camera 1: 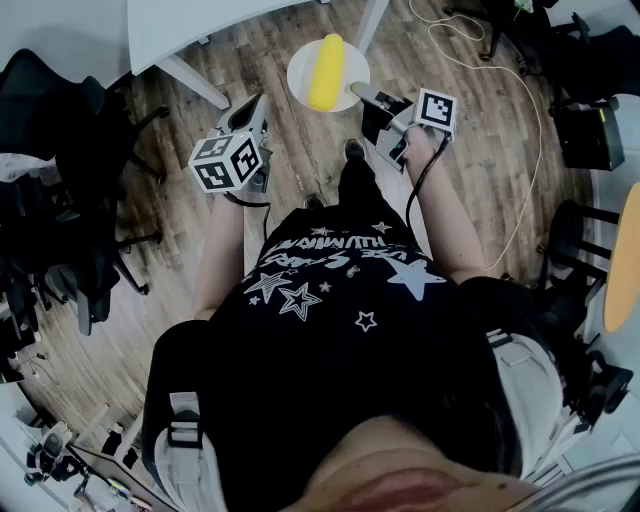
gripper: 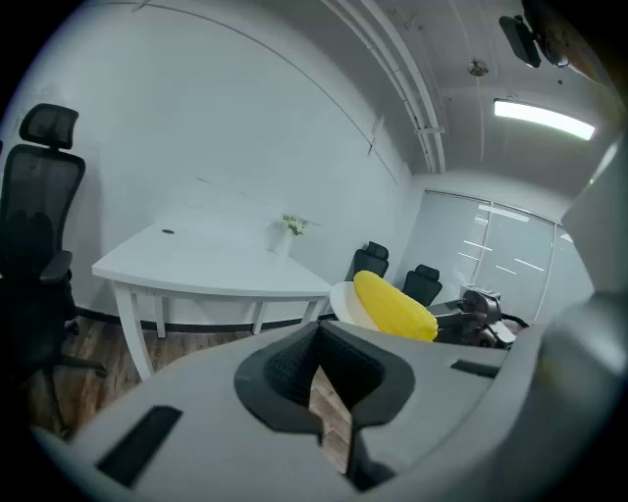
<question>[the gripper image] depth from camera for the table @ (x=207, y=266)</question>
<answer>Around 48.6 centimetres.</answer>
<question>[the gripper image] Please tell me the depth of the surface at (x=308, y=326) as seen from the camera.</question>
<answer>Around 9.8 centimetres.</answer>
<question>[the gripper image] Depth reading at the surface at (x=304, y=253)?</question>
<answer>Around 138.4 centimetres.</answer>
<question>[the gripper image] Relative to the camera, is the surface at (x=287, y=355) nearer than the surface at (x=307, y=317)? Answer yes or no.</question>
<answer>Yes.</answer>
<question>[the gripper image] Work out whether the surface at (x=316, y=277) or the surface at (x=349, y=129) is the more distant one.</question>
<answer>The surface at (x=349, y=129).</answer>
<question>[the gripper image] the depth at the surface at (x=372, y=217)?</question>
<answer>Around 192.1 centimetres.</answer>
